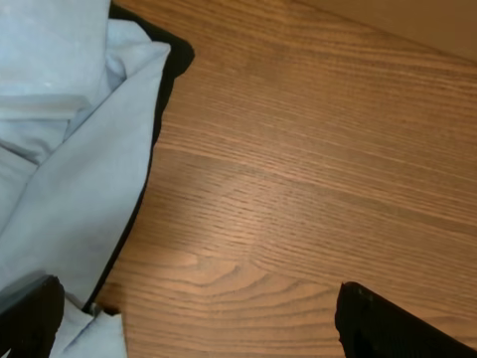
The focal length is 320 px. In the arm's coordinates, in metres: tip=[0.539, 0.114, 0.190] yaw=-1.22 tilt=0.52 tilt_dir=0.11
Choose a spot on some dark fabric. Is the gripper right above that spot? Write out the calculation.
Dark fabric: at (182, 51)
Where the gripper would land: (170, 227)
Offset right in the picture ≈ 0.008 m
Offset up in the picture ≈ 0.155 m
Picture right, in the arm's axes = (cos(yaw), sin(yaw)) = (cos(-1.22), sin(-1.22)) = (0.344, -0.939)
Picture up, in the arm's axes = (-sin(yaw), cos(yaw)) = (0.939, 0.344)
Move = offset right × picture right + offset up × picture up = 0.008 × (0.344, -0.939) + 0.155 × (0.939, 0.344) = (0.148, 0.046) m
Target = tip + move = (0.539, 0.114) + (0.148, 0.046) = (0.687, 0.160) m
Length of the move = √(0.148² + 0.046²) = 0.155 m
Lined up (within 0.02 m)? 0.155 ≥ 0.02, so no
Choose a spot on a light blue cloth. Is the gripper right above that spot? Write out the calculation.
Light blue cloth: at (23, 78)
Where the gripper would land: (170, 227)
Offset right in the picture ≈ -0.117 m
Offset up in the picture ≈ 0.119 m
Picture right, in the arm's axes = (cos(yaw), sin(yaw)) = (cos(-1.22), sin(-1.22)) = (0.344, -0.939)
Picture up, in the arm's axes = (-sin(yaw), cos(yaw)) = (0.939, 0.344)
Move = offset right × picture right + offset up × picture up = -0.117 × (0.344, -0.939) + 0.119 × (0.939, 0.344) = (0.071, 0.151) m
Target = tip + move = (0.539, 0.114) + (0.071, 0.151) = (0.610, 0.265) m
Length of the move = √(0.071² + 0.151²) = 0.167 m
Lined up (within 0.02 m)? 0.167 ≥ 0.02, so no
